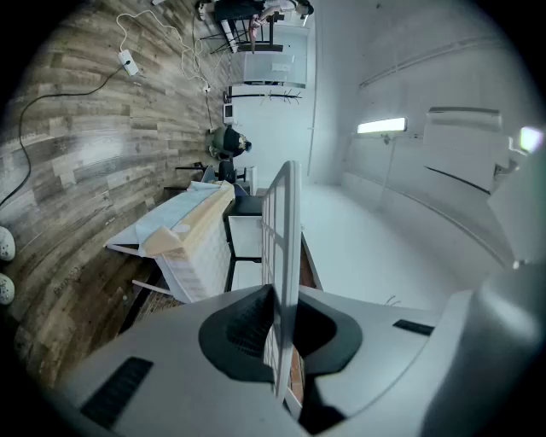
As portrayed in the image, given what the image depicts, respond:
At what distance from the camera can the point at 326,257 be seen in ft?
3.477

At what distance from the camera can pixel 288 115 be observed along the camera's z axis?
8.658ft

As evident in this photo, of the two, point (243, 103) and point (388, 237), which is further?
point (243, 103)

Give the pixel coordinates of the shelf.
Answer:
(281, 247)

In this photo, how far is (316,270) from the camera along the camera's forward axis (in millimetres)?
949

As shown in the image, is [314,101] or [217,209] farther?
[314,101]

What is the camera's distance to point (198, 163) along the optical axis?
1658 mm

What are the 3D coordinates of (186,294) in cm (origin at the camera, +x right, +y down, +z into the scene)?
(-48.6, 41.6, 56.9)

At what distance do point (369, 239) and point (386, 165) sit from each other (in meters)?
1.593

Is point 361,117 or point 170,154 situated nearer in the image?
point 170,154

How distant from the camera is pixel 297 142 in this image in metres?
2.956

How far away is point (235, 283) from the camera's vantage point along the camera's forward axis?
0.836 meters

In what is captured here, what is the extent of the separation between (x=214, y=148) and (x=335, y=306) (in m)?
2.693

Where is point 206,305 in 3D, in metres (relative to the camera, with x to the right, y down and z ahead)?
(-0.042, 0.053, 0.065)

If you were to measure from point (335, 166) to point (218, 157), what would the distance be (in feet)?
9.733

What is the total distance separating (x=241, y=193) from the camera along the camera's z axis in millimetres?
1614

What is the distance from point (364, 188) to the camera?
2.405 meters

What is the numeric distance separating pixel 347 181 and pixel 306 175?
1.103m
